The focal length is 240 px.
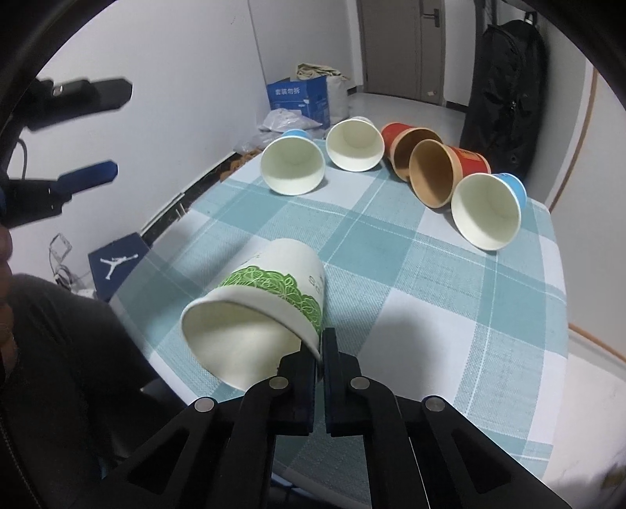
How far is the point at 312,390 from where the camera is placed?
7.4cm

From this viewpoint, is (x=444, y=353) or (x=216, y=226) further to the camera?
(x=216, y=226)

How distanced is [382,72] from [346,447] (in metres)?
2.784

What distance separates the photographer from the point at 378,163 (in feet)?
0.979

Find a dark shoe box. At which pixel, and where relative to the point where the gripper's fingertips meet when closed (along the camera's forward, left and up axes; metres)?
[117,262], offset (0.499, 0.709, 0.068)

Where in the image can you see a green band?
(266, 280)

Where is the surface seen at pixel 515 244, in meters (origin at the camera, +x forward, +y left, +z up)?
(0.190, -0.205, 0.028)

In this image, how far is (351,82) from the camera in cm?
191.4

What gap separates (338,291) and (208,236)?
0.157 meters

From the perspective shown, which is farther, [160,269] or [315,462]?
[160,269]

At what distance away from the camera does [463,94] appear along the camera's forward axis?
5.078 ft

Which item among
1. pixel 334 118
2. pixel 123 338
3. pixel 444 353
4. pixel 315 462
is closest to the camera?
pixel 315 462

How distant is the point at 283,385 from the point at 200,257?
0.193 m

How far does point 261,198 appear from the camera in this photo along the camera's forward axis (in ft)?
0.890

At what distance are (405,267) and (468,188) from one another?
0.098 metres

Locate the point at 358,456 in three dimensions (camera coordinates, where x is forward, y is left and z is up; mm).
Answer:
(112, -23, -110)

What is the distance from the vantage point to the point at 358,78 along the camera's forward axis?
1918mm

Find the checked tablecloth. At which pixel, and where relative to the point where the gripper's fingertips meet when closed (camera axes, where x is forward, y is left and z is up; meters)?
(450, 305), offset (0.036, -0.099, 0.010)

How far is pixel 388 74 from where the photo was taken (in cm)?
177.5

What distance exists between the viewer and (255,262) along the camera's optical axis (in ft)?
0.407
